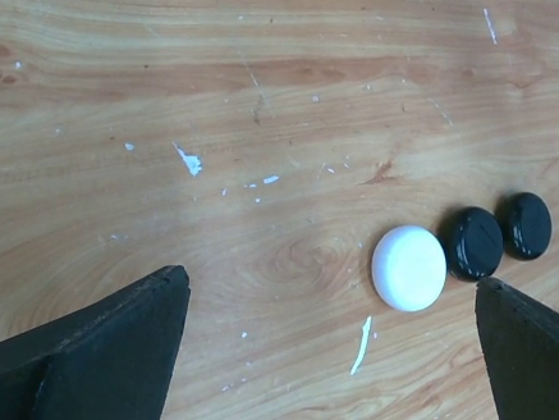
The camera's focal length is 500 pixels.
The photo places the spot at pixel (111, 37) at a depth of 228 mm.
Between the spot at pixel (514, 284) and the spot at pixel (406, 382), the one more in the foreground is the spot at pixel (406, 382).
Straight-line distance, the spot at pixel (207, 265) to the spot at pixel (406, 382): 143 mm.
